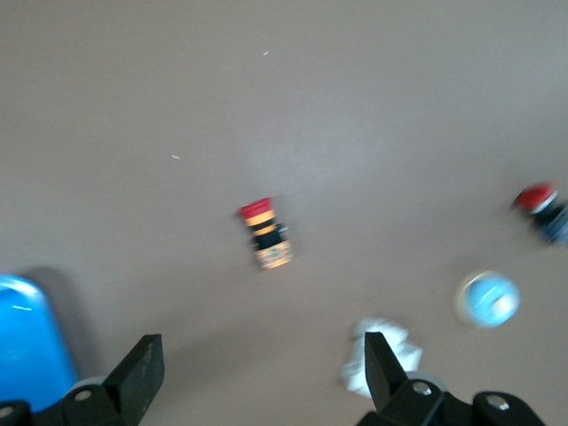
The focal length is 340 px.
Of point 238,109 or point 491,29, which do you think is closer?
point 238,109

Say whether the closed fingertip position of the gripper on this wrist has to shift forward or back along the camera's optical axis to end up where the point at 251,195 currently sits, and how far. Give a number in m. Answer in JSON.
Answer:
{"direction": "forward", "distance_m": 0.247}

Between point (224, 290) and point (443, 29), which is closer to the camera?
point (224, 290)

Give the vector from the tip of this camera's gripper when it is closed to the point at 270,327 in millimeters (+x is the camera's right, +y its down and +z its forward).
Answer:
(-8, 75, 248)

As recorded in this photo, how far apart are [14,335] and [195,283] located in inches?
7.96

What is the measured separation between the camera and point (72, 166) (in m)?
0.387

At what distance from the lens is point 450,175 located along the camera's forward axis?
17.40 inches

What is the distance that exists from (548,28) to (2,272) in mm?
744

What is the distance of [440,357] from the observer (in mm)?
438

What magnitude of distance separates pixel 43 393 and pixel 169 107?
35.1 centimetres

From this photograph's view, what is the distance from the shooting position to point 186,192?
0.402 meters

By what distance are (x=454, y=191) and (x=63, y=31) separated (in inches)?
19.99

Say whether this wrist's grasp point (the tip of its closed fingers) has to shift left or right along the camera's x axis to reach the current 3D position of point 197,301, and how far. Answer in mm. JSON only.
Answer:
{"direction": "left", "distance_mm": 93}

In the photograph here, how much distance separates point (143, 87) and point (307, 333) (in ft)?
1.151

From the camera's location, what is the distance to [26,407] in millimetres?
99

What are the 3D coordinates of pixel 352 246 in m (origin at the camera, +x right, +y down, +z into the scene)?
(0.083, 0.039, 0.425)

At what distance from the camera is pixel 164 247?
39.8cm

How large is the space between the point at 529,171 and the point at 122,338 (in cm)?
55.5

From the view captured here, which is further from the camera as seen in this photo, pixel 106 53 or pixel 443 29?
pixel 443 29

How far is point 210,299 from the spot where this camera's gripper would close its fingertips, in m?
0.256

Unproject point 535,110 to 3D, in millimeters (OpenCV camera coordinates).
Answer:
(336, -140, 457)

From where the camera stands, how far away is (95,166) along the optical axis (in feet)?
1.280

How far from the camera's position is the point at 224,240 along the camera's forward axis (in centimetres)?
40.7

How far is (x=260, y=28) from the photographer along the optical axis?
415mm

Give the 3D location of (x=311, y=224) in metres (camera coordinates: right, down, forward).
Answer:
(0.031, 0.012, 0.419)
